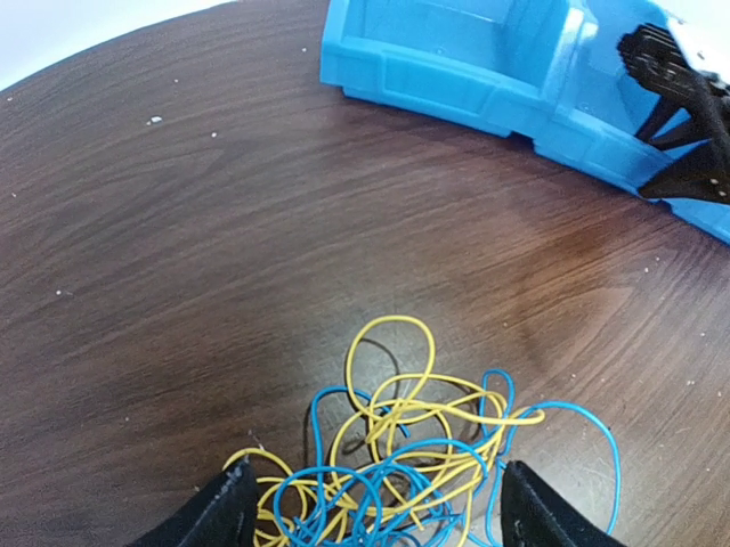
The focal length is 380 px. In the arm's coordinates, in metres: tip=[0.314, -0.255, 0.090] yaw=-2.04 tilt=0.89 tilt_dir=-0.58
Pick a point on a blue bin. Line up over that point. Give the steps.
Blue bin: pixel (518, 71)
Spot straight below the gripper: (355, 474)
Gap right in the image ≈ 0.119 m
Gap up in the image ≈ 0.279 m
Image right, in the arm's axes = (cos(yaw), sin(yaw)) = (cos(-2.04), sin(-2.04)) = (-0.452, -0.892)
Image up, in the arm's axes = (-sin(yaw), cos(yaw)) = (0.892, -0.452)
Move = gap right × image right + gap up × image up = 0.119 × (-0.452, -0.892) + 0.279 × (0.892, -0.452) = (0.195, -0.232) m
Target = tip + move = (0.314, -0.255) + (0.195, -0.232) = (0.509, -0.487) m
Length of the move = √(0.195² + (-0.232)²) = 0.303 m
Lined up to begin with (within 0.02 m)? 0.303 ≥ 0.02, so no
